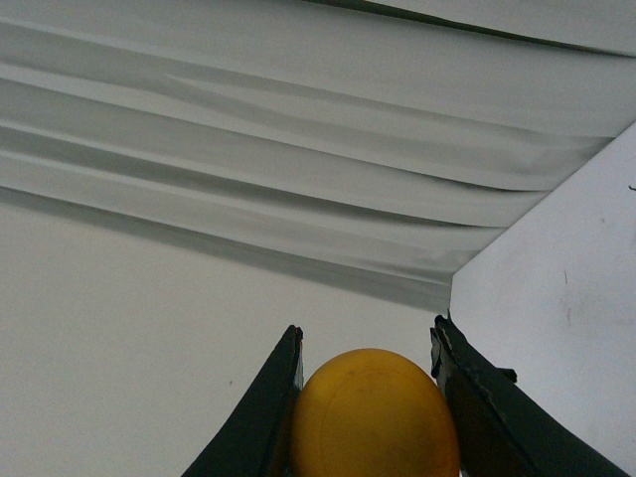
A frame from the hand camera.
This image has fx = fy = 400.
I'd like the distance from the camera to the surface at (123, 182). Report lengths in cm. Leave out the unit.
72

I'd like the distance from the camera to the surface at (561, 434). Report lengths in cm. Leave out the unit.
6

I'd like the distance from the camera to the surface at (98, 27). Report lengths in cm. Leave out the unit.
41

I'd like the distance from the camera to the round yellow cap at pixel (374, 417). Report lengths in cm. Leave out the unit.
8

